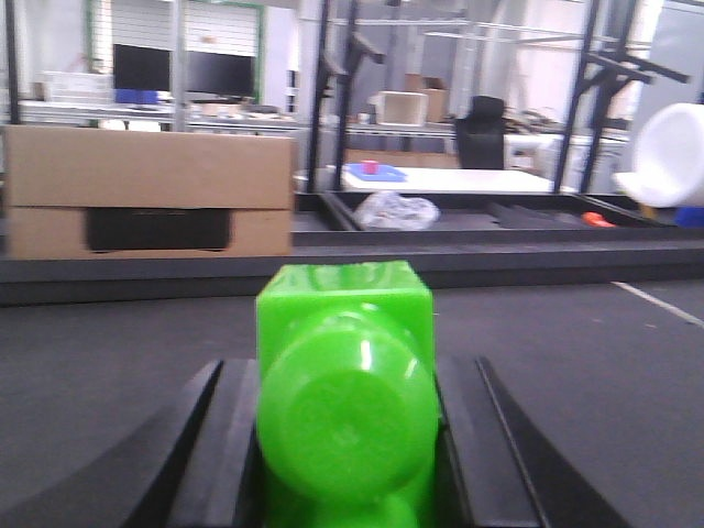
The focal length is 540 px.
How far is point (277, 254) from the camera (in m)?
0.99
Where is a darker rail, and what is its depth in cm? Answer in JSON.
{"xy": [495, 263], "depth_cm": 107.7}
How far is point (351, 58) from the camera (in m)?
1.83
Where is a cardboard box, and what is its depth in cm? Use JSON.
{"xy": [149, 193], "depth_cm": 90.0}
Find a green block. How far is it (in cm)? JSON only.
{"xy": [343, 408], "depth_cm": 8.0}
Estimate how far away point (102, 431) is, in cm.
61.0
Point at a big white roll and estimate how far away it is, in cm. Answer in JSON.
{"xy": [671, 154], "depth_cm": 173.6}
